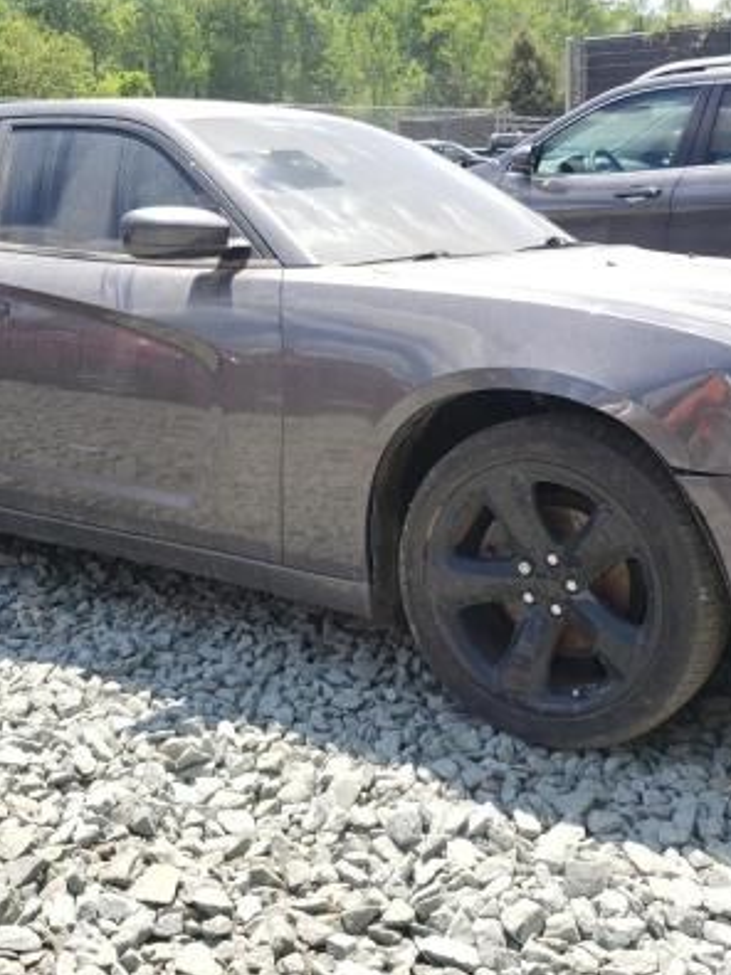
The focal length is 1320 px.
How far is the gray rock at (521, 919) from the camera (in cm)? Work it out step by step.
Edges: (522, 898), (522, 945)
Real span: about 8.5 cm
Span in pixels = 945 - 898 = 47 px
Depth = focal length * real span / span in pixels = 1320 * 8.5 / 47 = 238.7 cm
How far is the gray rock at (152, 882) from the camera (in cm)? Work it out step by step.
Edges: (132, 885), (180, 884)
Real span: about 9.2 cm
Span in pixels = sqrt((180 - 132)^2 + (885 - 884)^2) = 48 px
Depth = focal length * real span / span in pixels = 1320 * 9.2 / 48 = 253.0 cm
